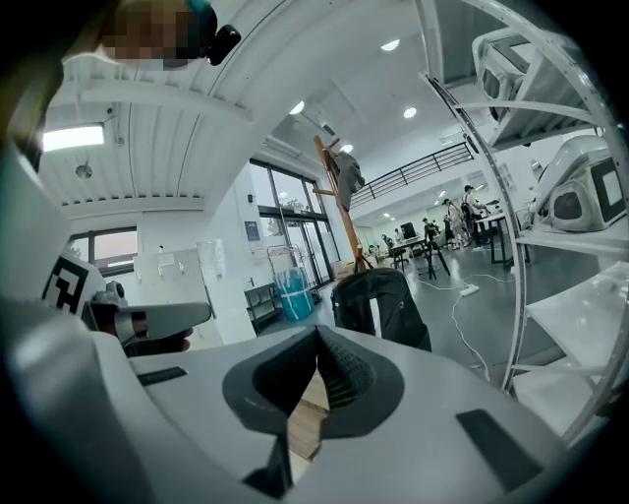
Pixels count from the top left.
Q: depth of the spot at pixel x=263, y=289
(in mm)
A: 2852
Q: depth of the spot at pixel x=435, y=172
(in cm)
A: 420.0
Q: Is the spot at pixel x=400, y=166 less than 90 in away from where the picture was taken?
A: no
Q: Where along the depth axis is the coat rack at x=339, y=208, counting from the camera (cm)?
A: 57.6
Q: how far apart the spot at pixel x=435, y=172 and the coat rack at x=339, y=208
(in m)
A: 6.229
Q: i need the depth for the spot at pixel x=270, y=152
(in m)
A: 3.987
